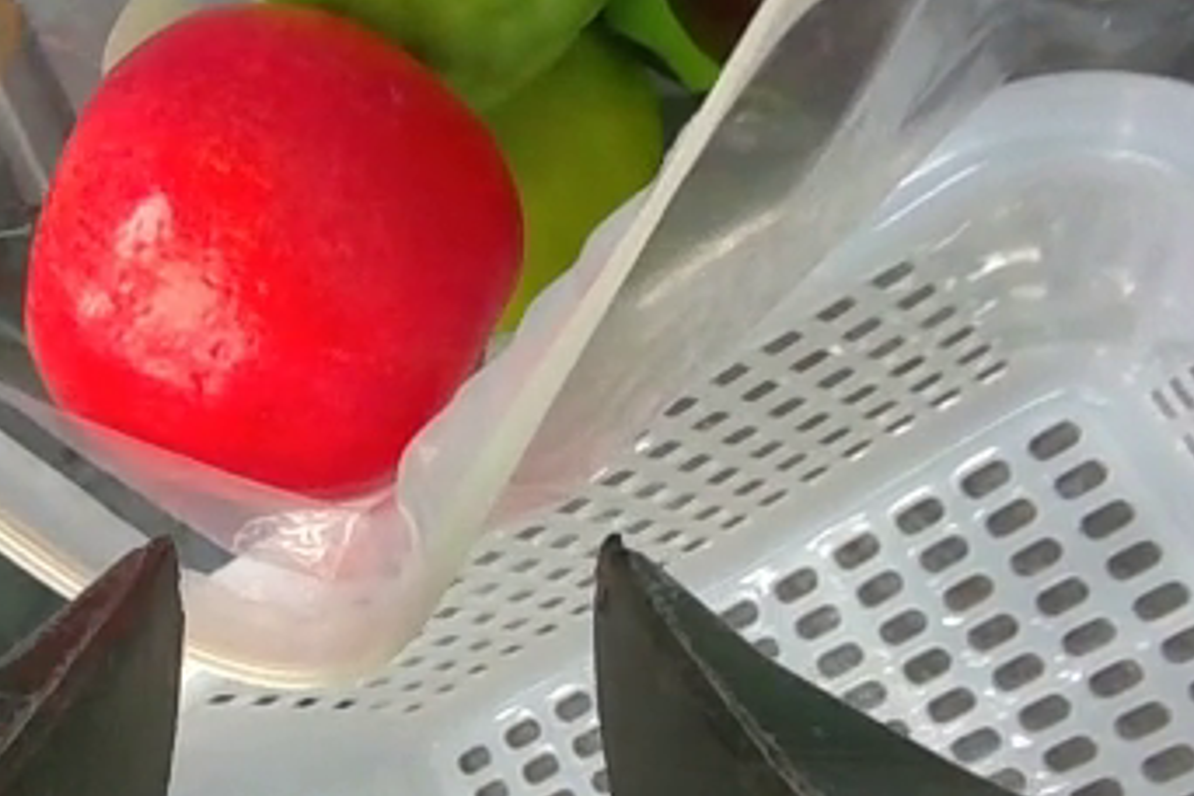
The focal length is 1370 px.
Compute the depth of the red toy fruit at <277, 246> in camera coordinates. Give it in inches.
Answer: 7.1 inches
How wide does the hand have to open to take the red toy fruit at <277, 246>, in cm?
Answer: 6.6 centimetres
